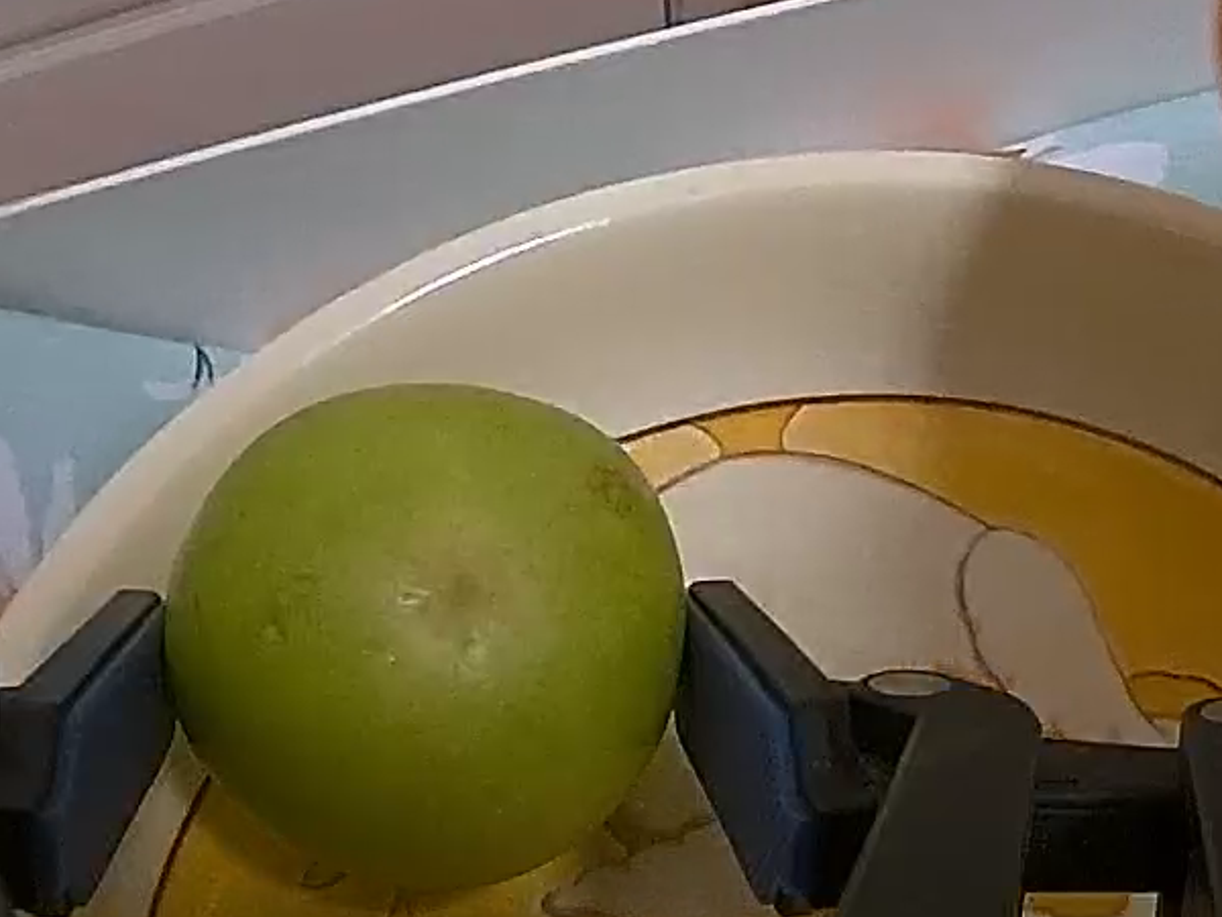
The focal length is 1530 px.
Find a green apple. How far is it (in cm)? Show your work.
Position in the image: (430, 598)
Edge pixels: (168, 637), (681, 637)
Apparent size = 681 - 168 = 513 px
True size ≈ 4.8 cm
Depth = focal length × true size / apparent size = 1530 × 4.8 / 513 = 14.3 cm
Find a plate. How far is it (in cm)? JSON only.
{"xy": [984, 414], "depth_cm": 19.3}
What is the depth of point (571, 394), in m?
0.195
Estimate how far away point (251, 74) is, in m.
1.313
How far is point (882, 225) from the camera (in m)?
0.188
